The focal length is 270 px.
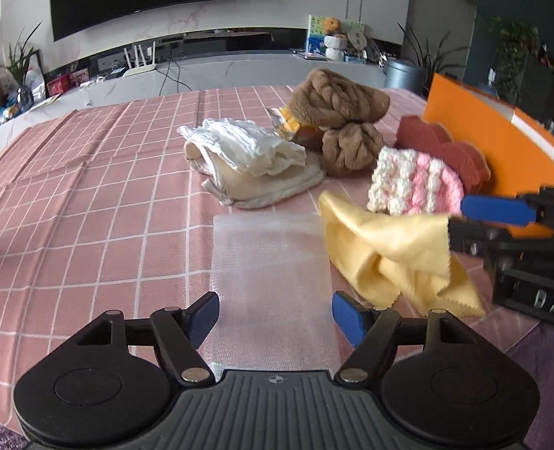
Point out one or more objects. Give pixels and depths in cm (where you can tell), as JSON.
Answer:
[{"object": "beige pouch", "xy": [270, 186], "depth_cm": 24.9}, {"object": "brown knotted towel", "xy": [343, 114], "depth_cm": 25.2}, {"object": "clear plastic bag", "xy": [270, 266]}, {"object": "white crumpled cloth", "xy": [246, 146], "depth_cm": 22.9}, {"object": "yellow cloth", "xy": [382, 251]}]

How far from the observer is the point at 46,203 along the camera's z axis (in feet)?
0.80

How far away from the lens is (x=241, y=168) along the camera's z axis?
0.22 meters

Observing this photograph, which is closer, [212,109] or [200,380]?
[200,380]

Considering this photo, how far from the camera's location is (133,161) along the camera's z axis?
0.991ft

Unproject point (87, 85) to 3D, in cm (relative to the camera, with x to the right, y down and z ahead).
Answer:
(-114.9, -86.1, 116.7)

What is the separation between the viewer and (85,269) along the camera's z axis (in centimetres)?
18.3

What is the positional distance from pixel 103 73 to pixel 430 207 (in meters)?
1.94

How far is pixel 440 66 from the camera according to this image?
1624mm

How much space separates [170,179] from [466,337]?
286 mm

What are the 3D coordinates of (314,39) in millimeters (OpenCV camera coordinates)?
(243, -1211, 1432)

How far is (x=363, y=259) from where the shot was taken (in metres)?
0.18

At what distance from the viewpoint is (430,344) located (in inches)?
2.52

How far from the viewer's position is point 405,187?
0.21m

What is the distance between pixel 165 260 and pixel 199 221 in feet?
0.15

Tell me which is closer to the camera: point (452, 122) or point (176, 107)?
point (452, 122)

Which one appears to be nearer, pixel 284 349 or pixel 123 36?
pixel 284 349

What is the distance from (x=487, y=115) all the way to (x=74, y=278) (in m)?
0.44
